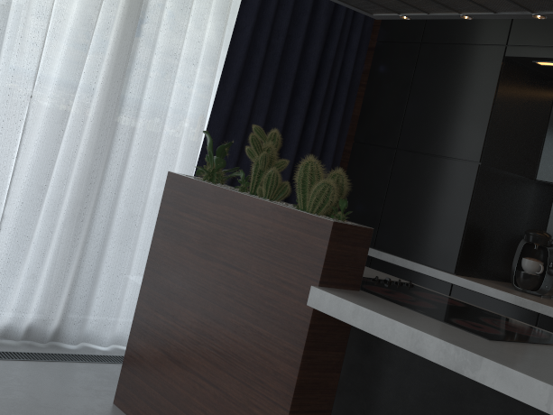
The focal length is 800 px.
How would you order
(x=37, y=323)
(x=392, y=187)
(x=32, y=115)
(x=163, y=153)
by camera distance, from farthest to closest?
1. (x=392, y=187)
2. (x=163, y=153)
3. (x=37, y=323)
4. (x=32, y=115)

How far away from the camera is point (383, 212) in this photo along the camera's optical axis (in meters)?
4.38

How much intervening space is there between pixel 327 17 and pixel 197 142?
1042 millimetres

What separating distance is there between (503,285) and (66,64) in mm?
2381

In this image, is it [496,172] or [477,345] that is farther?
[496,172]

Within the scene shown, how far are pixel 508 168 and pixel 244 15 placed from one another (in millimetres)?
1571

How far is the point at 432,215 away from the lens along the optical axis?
411cm

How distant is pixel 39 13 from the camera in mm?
3532

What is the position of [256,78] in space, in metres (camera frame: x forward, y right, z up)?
(4.20, -0.11, 0.68)

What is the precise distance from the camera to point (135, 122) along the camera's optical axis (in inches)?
154

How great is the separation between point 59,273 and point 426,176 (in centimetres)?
191

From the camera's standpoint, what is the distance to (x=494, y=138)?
3.96 metres

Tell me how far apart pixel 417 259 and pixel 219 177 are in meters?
1.46

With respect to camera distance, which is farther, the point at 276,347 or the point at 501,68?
the point at 501,68

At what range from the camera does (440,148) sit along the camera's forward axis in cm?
413

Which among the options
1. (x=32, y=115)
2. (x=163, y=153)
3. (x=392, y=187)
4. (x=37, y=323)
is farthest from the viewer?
(x=392, y=187)

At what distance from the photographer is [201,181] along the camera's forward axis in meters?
3.04

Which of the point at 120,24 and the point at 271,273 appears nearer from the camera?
the point at 271,273

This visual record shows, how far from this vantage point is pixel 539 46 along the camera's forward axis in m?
3.75

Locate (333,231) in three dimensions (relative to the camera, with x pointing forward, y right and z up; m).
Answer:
(2.44, 0.17, -0.07)

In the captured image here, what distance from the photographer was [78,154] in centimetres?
381

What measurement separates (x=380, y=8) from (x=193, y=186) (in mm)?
1043

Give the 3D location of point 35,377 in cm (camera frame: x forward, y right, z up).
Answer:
(338, -100, -70)
